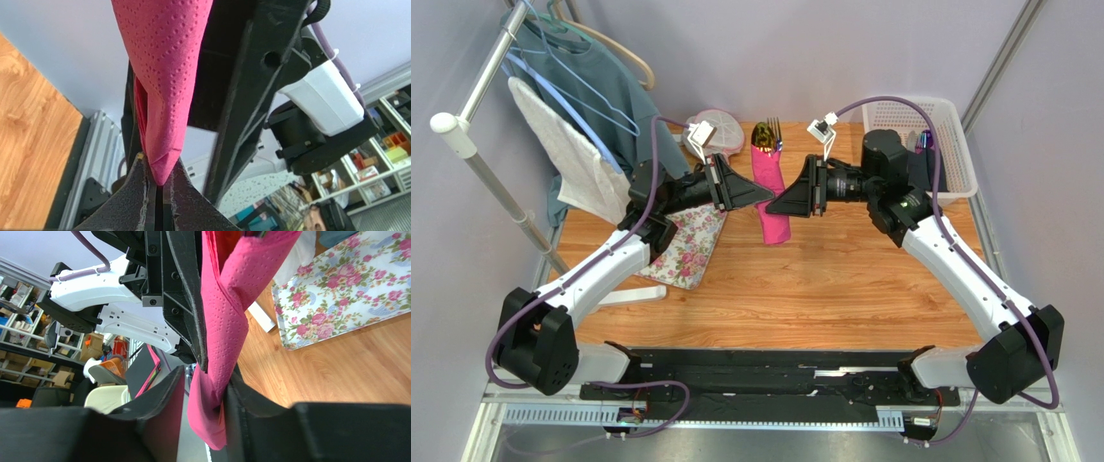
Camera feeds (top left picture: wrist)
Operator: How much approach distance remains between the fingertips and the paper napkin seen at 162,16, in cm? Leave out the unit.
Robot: 1.1
